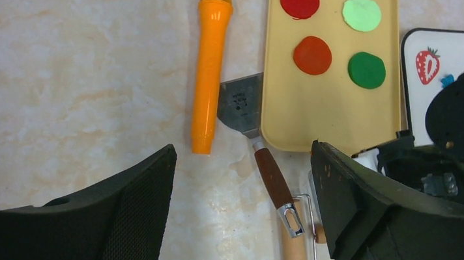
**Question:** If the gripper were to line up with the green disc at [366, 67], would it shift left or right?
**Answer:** right

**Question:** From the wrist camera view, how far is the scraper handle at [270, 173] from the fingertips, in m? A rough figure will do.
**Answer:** approximately 0.20 m

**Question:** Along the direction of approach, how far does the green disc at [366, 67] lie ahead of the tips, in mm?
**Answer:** approximately 261 mm

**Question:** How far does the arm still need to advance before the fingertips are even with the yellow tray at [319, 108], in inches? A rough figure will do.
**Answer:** approximately 8 in

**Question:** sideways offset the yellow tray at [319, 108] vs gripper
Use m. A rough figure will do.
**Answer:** right 0.11 m

